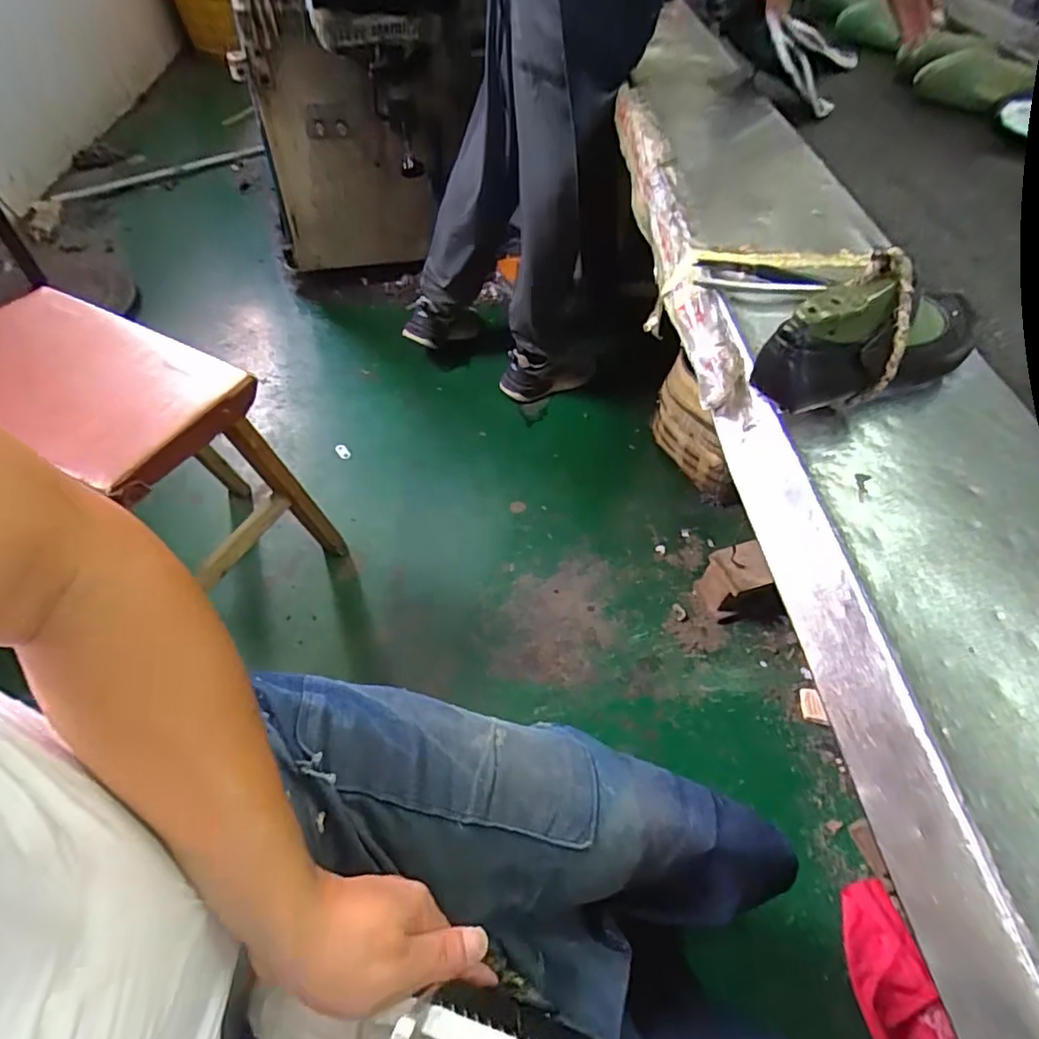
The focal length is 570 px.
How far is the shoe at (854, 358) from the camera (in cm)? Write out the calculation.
Edge pixels: (751, 370), (973, 316)
True span across the view ≈ 18.2 cm
Span in the image = sqrt((973 - 751)^2 + (370 - 316)^2) = 228 px
Distance = focal length * true span / span in the image = 570 * 18.2 / 228 = 45.5 cm
